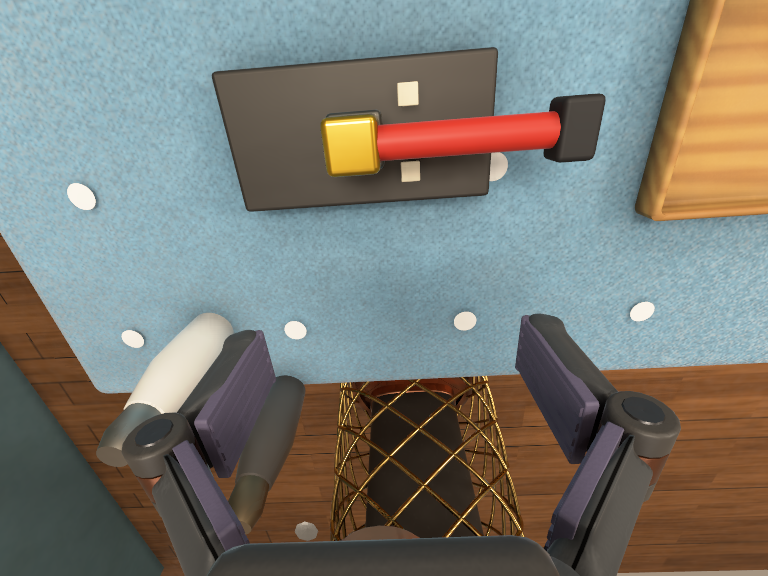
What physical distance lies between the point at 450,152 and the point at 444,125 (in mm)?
17

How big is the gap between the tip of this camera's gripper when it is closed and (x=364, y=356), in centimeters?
30.2

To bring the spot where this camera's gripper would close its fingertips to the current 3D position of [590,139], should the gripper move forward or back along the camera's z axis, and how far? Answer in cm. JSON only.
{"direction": "forward", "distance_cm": 7.8}

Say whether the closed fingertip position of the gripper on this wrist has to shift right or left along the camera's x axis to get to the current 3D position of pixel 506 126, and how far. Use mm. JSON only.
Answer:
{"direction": "right", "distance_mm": 73}

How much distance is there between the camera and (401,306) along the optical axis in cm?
39.4

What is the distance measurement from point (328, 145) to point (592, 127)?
6.39 inches

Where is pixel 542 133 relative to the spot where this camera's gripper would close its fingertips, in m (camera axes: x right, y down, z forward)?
(0.095, -0.119, 0.078)

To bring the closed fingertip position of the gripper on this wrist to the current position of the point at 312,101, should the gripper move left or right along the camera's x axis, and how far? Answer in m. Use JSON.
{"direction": "left", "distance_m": 0.060}

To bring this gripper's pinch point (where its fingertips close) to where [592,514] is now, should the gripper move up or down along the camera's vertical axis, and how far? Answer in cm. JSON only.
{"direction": "down", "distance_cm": 1.9}

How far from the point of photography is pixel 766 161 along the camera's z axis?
12.29 inches

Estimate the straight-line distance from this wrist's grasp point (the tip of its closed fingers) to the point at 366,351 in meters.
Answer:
0.297

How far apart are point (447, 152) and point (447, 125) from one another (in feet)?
0.052

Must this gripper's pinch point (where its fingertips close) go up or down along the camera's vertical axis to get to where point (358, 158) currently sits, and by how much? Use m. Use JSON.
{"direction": "up", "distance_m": 0.106}

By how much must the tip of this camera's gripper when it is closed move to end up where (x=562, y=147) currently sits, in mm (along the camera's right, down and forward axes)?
(108, -111, 80)

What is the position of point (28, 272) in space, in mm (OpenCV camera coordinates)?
(-395, -17, 380)

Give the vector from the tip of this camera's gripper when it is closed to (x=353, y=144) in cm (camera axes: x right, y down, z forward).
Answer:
(-2.2, -11.3, 8.0)

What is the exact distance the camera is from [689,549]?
6.659 ft

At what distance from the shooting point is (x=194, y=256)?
36.8 cm

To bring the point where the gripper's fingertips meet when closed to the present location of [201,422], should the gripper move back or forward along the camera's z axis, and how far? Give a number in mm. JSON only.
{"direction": "back", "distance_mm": 43}

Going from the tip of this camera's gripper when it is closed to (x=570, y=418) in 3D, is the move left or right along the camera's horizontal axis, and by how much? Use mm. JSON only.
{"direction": "right", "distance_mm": 48}
